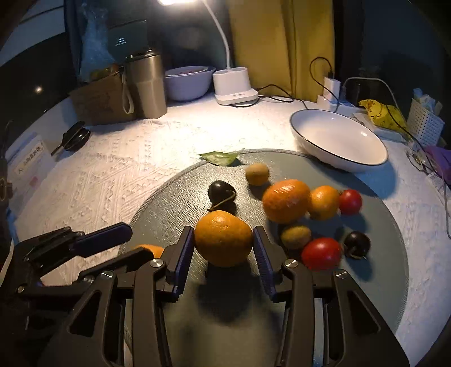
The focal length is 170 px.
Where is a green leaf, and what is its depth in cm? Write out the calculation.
Pixel: (220, 158)
Edges: (200, 157), (236, 159)
Size in the image = sqrt((236 - 200)^2 + (159 - 157)^2) = 36 px
Actual size ≈ 5.0 cm
Depth = focal length * actual size / size in the image = 170 * 5.0 / 36 = 23.6 cm
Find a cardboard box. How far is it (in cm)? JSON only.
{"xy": [96, 102], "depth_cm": 32.4}
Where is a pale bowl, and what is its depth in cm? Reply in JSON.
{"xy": [187, 82], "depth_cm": 35.4}
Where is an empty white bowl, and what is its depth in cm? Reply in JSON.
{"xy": [338, 141], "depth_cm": 24.0}
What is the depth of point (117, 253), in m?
0.145
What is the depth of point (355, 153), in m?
0.216
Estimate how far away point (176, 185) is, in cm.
20.4
